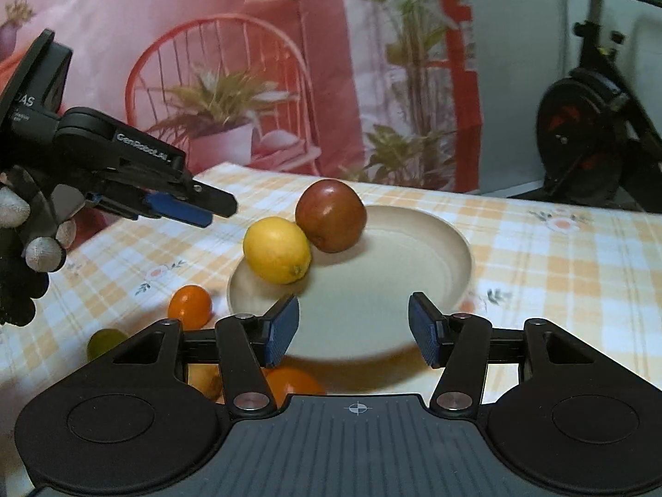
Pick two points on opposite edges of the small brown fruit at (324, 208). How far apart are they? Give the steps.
True span ≈ 6.6 cm
Edges: (306, 190), (357, 241)
Span in the image = √((357 - 306)² + (241 - 190)²) = 72 px
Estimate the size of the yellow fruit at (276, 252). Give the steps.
True span ≈ 5.5 cm
Edges: (276, 217), (276, 283)
Span in the image = 283 - 217 = 66 px
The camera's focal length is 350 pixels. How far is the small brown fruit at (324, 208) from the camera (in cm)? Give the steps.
Distance from the camera = focal length × true span / span in the image = 350 × 6.6 / 72 = 32.1 cm
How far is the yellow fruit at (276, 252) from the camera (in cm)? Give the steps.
Distance from the camera = focal length × true span / span in the image = 350 × 5.5 / 66 = 29.2 cm
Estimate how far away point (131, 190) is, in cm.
22.4
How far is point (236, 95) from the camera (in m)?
0.659
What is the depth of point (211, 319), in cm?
26.5
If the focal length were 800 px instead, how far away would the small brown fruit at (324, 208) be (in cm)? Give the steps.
Distance from the camera = focal length × true span / span in the image = 800 × 6.6 / 72 = 73.3 cm
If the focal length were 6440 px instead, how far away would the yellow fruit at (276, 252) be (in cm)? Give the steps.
Distance from the camera = focal length × true span / span in the image = 6440 × 5.5 / 66 = 536.7 cm
